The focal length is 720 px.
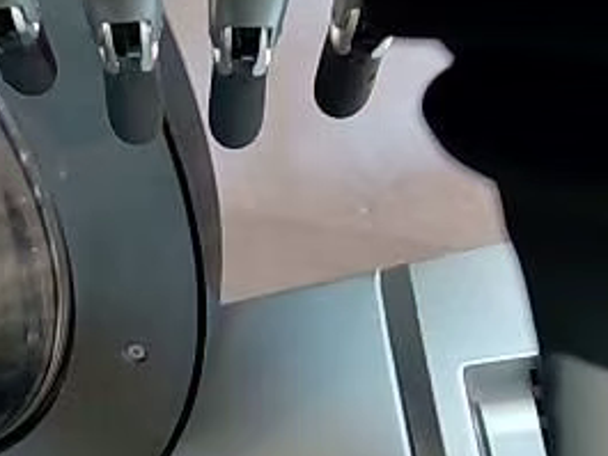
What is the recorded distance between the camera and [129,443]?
31.2 centimetres

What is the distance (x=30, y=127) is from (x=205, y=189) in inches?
2.53

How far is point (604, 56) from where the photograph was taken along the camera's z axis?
6.2 cm

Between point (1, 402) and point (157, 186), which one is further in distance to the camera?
point (1, 402)

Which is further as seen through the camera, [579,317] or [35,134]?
[35,134]

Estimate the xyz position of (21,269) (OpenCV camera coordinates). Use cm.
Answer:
(-11.2, 1.6, 27.2)

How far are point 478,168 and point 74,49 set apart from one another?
17.0 cm

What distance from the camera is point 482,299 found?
33.7cm

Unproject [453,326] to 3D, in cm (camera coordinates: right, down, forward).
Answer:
(6.7, 4.6, 33.8)

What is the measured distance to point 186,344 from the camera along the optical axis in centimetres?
28.0

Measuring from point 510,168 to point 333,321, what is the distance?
28.6 centimetres

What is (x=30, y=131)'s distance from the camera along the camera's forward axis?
243 mm

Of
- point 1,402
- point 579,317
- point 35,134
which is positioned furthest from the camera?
point 1,402

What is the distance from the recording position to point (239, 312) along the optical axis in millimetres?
371

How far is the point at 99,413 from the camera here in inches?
12.02

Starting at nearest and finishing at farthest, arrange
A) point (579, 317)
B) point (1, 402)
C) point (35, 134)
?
point (579, 317) → point (35, 134) → point (1, 402)

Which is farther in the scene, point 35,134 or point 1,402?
point 1,402

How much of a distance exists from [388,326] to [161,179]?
15.0 centimetres

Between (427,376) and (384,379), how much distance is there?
0.020m

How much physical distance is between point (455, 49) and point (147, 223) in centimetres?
19.5

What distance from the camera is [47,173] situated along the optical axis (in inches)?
9.84

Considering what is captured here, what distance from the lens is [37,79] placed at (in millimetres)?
158

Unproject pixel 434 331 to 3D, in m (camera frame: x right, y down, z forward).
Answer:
(0.059, 0.048, 0.340)
